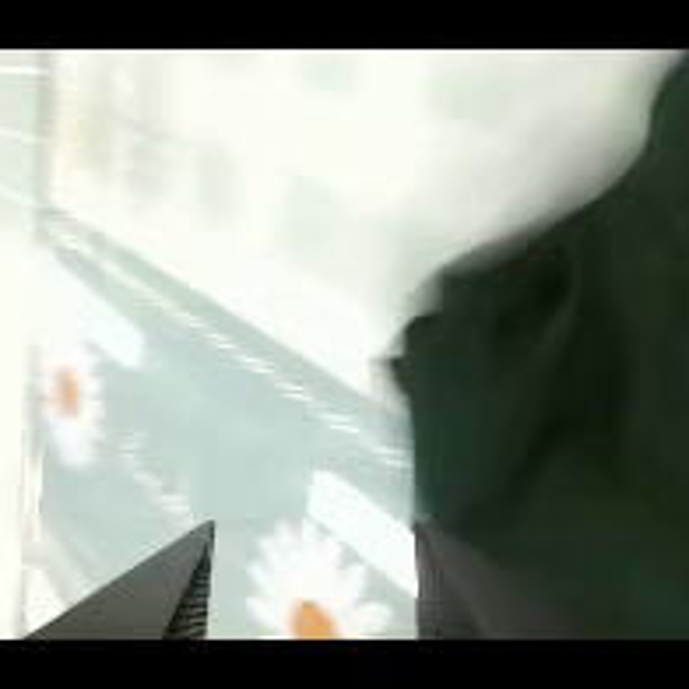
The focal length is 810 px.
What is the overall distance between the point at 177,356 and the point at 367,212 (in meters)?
0.189

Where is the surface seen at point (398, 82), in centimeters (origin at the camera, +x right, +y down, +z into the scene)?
(2.1, -10.2, 32.2)

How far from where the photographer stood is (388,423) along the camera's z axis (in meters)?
0.344

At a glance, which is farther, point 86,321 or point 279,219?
point 86,321

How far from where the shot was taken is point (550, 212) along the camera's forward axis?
274mm

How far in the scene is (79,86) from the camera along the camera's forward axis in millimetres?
555

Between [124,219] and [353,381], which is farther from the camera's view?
[124,219]

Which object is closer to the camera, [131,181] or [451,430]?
[451,430]

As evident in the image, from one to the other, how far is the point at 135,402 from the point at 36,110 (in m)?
0.256

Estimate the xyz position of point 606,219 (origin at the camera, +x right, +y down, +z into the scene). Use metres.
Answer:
(0.082, -0.039, 0.259)

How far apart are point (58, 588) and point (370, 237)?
1.666 feet

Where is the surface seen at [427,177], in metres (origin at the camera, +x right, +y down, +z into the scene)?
(0.031, -0.064, 0.315)

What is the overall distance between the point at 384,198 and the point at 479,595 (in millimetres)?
213

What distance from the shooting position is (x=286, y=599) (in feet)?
1.356

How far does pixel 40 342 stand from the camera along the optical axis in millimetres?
666

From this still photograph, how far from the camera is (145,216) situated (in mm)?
498

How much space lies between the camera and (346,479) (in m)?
0.368

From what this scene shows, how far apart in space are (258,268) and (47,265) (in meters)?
0.301

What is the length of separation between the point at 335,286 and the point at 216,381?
121 millimetres

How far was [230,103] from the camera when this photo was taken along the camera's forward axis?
0.416 metres

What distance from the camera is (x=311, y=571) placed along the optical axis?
0.396m
